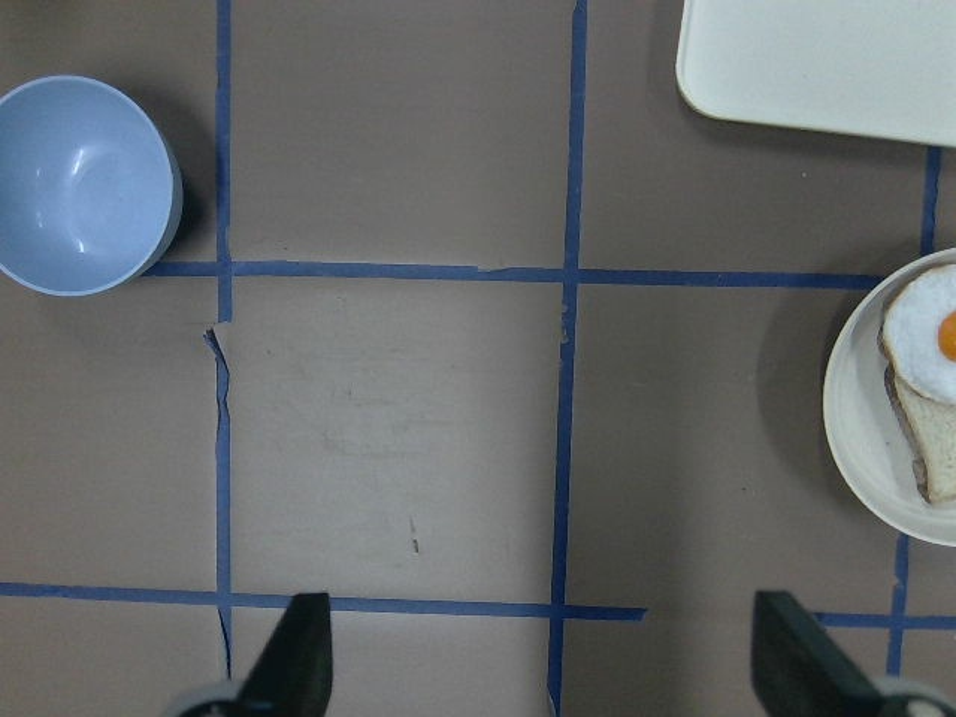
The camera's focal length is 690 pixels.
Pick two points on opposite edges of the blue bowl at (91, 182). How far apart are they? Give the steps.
Actual size ≈ 13.0 cm
Opposite edges: (91, 79), (91, 293)
Size in pixels = 293 - 79 = 214 px
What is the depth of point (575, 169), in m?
0.469
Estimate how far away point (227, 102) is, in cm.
47.0
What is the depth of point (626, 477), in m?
0.485
